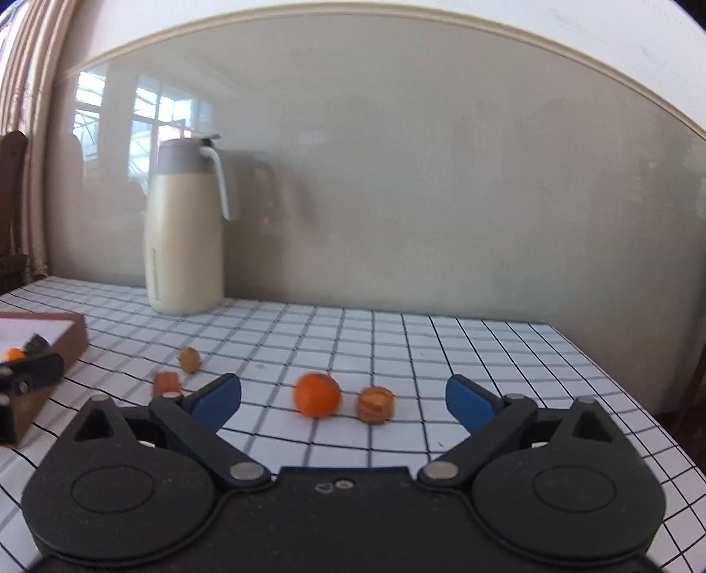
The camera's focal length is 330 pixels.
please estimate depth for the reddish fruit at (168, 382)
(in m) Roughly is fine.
Around 0.27 m.
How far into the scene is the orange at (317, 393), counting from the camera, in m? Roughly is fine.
That's 0.27 m.
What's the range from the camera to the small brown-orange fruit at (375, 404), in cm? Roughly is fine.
Its depth is about 28 cm.
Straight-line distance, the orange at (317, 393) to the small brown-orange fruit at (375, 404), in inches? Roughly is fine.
The distance is about 2 in.
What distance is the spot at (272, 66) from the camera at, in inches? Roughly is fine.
About 19 in.
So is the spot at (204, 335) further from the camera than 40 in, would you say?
No.
